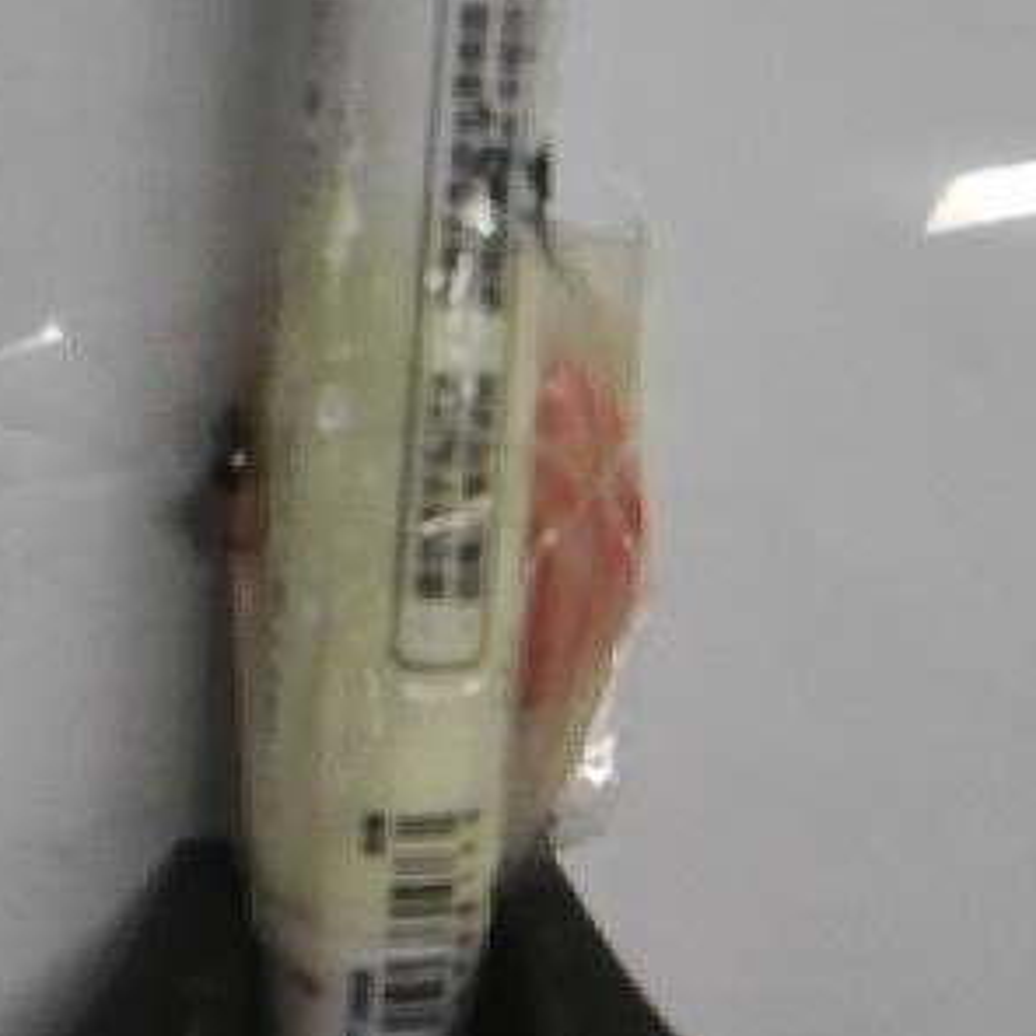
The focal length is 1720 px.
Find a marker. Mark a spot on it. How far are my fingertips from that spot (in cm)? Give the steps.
Where the fingertips would meet: pixel (363, 977), depth: about 11.6 cm
Marker: pixel (386, 523), depth: about 8.8 cm
Forward = object depth - fingertip depth = 8.8 - 11.6 = -2.8 cm
Right of the fingertips: about 0.1 cm
Down from the fingertips: about -3.1 cm
Straight-line distance = sqrt(forward^2 + right^2 + down^2) = sqrt((-2.8)^2 + 0.1^2 + (-3.1)^2) = 4.2 cm
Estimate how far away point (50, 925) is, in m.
0.112
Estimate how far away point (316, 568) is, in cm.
8.9
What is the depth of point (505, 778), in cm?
9.4
